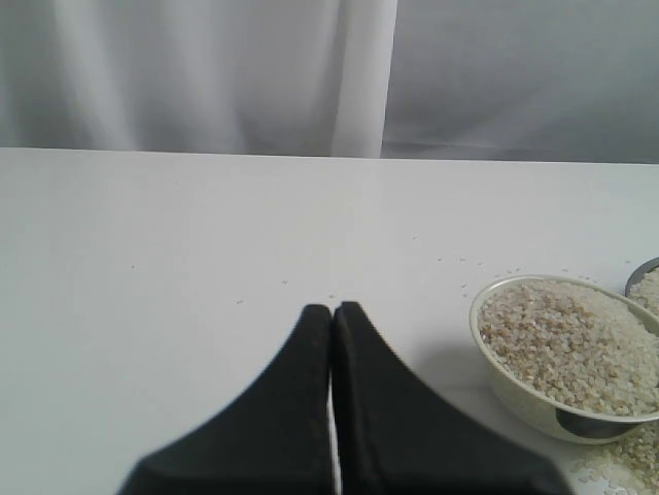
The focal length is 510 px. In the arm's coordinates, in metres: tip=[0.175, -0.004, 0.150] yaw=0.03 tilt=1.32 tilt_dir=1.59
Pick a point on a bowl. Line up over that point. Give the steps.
Bowl: pixel (486, 345)
Going straight down, the gripper lands: below the image
Gap right in the image ≈ 0.102 m
Gap up in the image ≈ 0.132 m
Image right, in the arm's axes = (cos(yaw), sin(yaw)) = (cos(0.03), sin(0.03)) = (1.000, 0.030)
Image up, in the arm's axes = (-sin(yaw), cos(yaw)) = (-0.030, 1.000)
Move = gap right * image right + gap up * image up = 0.102 * (1.000, 0.030) + 0.132 * (-0.030, 1.000) = (0.098, 0.135) m
Goal = tip + move = (0.175, -0.004) + (0.098, 0.135) = (0.273, 0.131) m
Length of the move = sqrt(0.098^2 + 0.135^2) = 0.167 m
Already lined up (within 0.02 m)? 0.167 >= 0.02, so no
